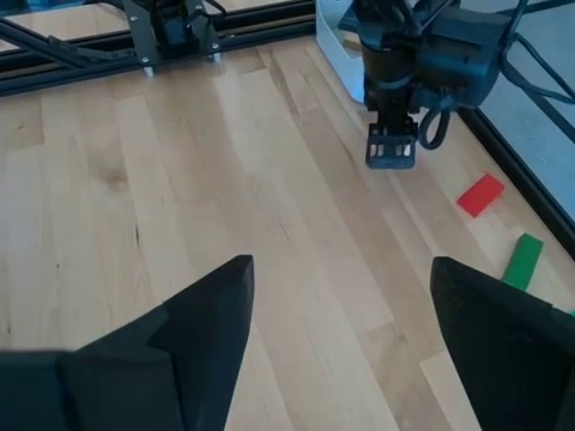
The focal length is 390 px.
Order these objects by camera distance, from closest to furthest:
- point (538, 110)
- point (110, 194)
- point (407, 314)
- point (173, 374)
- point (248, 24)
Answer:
1. point (173, 374)
2. point (407, 314)
3. point (110, 194)
4. point (248, 24)
5. point (538, 110)

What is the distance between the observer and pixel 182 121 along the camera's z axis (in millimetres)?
555

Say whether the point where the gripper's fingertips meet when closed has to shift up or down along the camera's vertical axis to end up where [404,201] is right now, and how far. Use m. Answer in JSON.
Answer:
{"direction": "up", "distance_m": 0.036}

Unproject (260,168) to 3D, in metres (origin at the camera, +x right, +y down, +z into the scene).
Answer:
(-0.035, -0.063, 0.518)

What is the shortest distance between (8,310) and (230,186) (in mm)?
273

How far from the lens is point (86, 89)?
0.582m

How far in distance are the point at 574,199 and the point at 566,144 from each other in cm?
29.7

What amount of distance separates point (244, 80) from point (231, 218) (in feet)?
0.801

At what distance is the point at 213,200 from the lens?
0.490 meters

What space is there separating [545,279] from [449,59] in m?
0.290

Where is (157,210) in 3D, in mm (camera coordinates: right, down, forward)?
(-158, -7, 481)

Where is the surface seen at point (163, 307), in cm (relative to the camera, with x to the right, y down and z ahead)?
(-2.4, 1.8, 7.7)

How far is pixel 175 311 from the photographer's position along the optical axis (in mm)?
74

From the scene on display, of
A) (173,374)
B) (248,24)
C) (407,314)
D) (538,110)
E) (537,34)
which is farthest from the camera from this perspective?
(537,34)

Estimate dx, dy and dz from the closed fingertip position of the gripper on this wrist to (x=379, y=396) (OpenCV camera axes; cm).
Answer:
(7.6, 16.1, 27.2)

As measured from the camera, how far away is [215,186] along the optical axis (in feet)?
1.644

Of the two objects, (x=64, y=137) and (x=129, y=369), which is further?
(x=64, y=137)

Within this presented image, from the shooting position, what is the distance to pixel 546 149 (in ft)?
5.350

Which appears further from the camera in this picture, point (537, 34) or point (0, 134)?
point (537, 34)

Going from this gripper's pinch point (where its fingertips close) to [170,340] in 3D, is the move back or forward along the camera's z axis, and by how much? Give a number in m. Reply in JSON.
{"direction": "back", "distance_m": 0.045}

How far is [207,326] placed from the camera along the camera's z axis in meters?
0.076

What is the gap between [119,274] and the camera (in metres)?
0.437

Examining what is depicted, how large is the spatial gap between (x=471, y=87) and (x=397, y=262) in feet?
0.679

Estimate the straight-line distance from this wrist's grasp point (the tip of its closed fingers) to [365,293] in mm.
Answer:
341

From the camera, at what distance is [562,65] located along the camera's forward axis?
193.1 cm

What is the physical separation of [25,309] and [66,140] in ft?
0.761

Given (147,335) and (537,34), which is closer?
(147,335)
